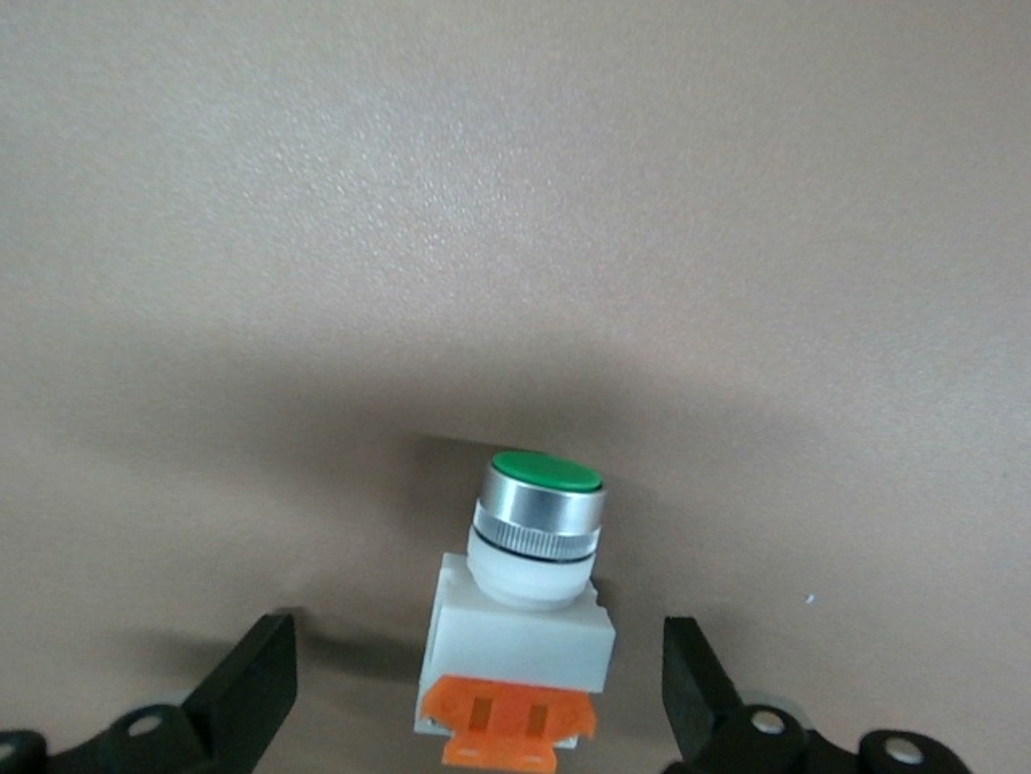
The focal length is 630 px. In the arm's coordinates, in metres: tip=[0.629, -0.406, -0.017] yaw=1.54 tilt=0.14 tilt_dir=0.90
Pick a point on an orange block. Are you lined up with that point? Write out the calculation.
Orange block: pixel (506, 724)
Where the gripper would land: (481, 630)
Offset right in the image ≈ 0.003 m
Offset up in the image ≈ 0.001 m
Image right, in the arm's axes = (cos(yaw), sin(yaw)) = (cos(1.54), sin(1.54)) = (0.031, 1.000)
Image up, in the arm's axes = (-sin(yaw), cos(yaw)) = (-1.000, 0.031)
Move = offset right × image right + offset up × image up = 0.003 × (0.031, 1.000) + 0.001 × (-1.000, 0.031) = (-0.001, 0.003) m
Target = tip + move = (0.629, -0.406) + (-0.001, 0.003) = (0.628, -0.403) m
Length of the move = √((-0.001)² + 0.003²) = 0.003 m
Lined up (within 0.02 m)? 0.003 < 0.02, so yes
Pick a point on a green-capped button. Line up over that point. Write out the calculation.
Green-capped button: pixel (535, 468)
Where the gripper would land: (481, 630)
Offset right in the image ≈ 0.012 m
Offset up in the image ≈ 0.050 m
Image right, in the arm's axes = (cos(yaw), sin(yaw)) = (cos(1.54), sin(1.54)) = (0.031, 1.000)
Image up, in the arm's axes = (-sin(yaw), cos(yaw)) = (-1.000, 0.031)
Move = offset right × image right + offset up × image up = 0.012 × (0.031, 1.000) + 0.050 × (-1.000, 0.031) = (-0.050, 0.014) m
Target = tip + move = (0.629, -0.406) + (-0.050, 0.014) = (0.579, -0.392) m
Length of the move = √((-0.050)² + 0.014²) = 0.052 m
Lined up before the move (within 0.02 m)? 0.052 ≥ 0.02, so no
